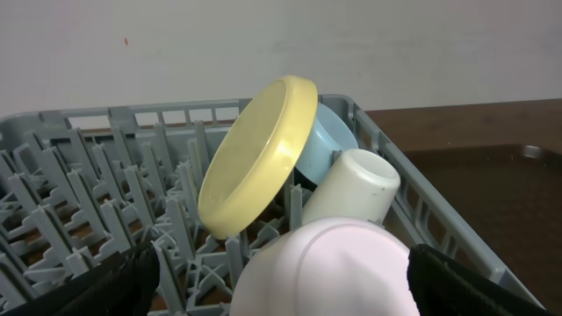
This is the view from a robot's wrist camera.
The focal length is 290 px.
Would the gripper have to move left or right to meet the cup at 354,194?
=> Right!
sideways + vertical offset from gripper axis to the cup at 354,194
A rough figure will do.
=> The gripper should go 6 centimeters right and 6 centimeters down.
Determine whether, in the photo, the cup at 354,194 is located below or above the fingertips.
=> In the photo, the cup at 354,194 is above the fingertips.
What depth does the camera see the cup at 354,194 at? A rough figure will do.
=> Looks like 24 centimeters.
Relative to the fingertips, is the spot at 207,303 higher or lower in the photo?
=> In the photo, the spot at 207,303 appears lower than the fingertips.
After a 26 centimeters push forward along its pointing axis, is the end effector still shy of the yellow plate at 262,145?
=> nope
